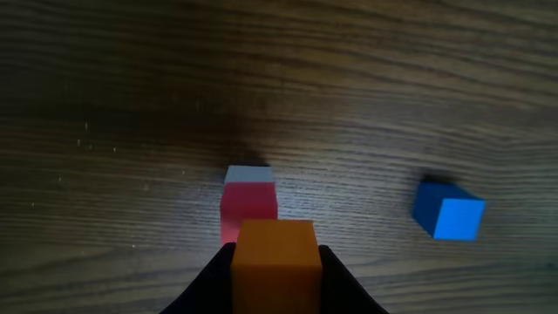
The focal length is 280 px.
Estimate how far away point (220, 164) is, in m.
0.173
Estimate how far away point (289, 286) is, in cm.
8.1
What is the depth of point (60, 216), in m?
0.175
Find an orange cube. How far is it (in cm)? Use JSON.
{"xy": [276, 261], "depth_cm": 8.2}
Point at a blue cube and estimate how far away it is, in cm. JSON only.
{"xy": [447, 210], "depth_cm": 16.1}
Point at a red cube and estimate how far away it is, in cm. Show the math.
Position in the image: (248, 205)
Endpoints: (221, 213), (276, 213)
Size in the image = 276 - 221 = 55 px
Actual size: about 2.5 cm
Depth = focal length * actual size / size in the image = 280 * 2.5 / 55 = 12.7 cm
